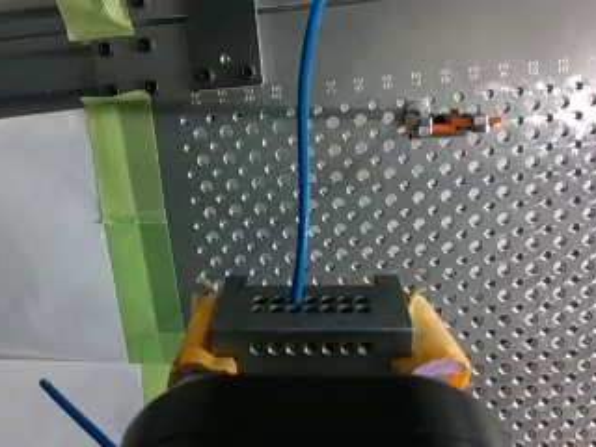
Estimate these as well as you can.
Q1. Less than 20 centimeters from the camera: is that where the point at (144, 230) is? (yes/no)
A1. no

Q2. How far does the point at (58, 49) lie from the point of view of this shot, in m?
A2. 0.42

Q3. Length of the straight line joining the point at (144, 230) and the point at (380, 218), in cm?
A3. 18

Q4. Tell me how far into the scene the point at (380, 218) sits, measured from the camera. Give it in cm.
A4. 42

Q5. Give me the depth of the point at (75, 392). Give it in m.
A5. 0.48

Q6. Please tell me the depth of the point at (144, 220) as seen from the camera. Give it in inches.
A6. 17

